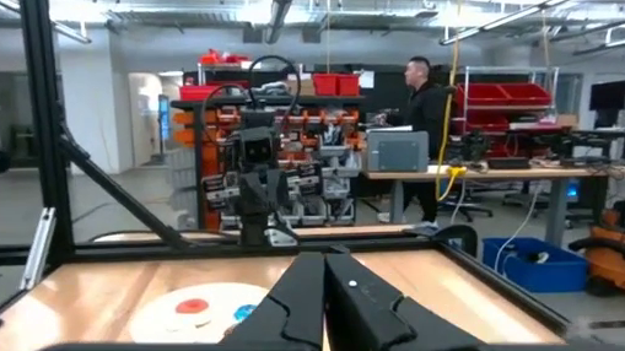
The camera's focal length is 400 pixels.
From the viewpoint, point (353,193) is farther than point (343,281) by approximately 225 cm.
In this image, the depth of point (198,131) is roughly 256 cm.
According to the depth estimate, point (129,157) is 488 cm from the camera.
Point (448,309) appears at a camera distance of 55 cm.
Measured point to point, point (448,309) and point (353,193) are 179 cm apart.
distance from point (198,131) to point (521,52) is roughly 457 cm
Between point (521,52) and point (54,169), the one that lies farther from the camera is point (521,52).
